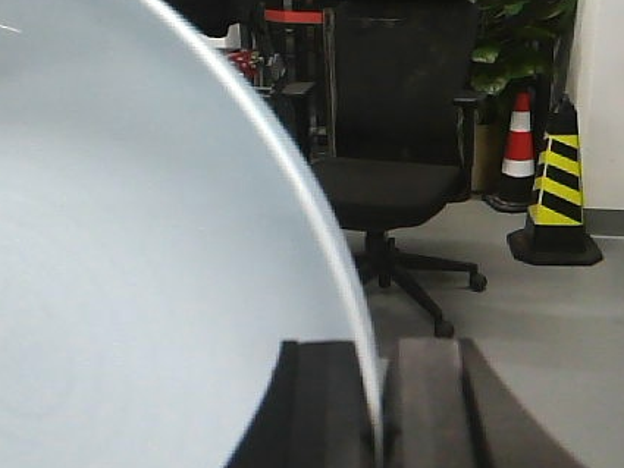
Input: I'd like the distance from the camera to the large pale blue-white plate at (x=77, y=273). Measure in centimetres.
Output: 16.3 centimetres.
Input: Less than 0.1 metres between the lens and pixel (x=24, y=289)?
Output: Nope.
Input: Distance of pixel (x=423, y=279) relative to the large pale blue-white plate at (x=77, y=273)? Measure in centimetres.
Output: 245.4 centimetres.
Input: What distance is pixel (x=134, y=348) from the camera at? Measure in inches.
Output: 6.3 inches.
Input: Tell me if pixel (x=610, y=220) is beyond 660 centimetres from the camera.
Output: Nope.
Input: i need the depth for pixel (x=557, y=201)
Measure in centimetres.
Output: 264.0 centimetres.
